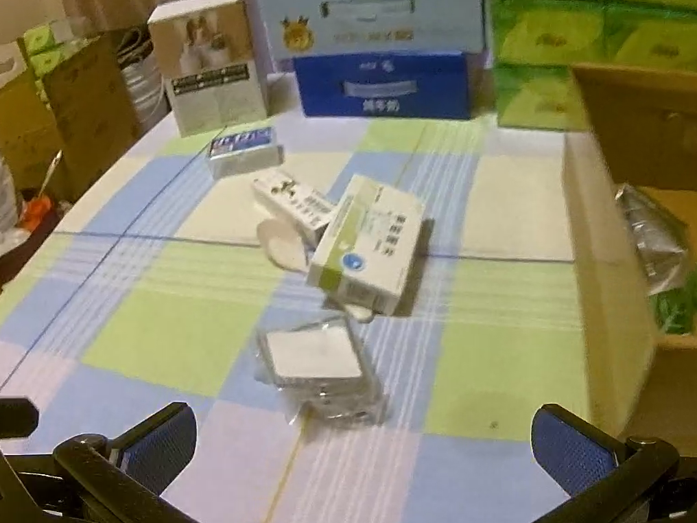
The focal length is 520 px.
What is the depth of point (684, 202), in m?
0.45
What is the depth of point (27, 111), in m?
1.08
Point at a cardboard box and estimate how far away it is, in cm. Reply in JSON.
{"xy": [386, 0], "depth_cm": 54.2}
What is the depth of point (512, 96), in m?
0.57
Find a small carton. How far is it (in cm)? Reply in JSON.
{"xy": [363, 257], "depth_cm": 39.5}
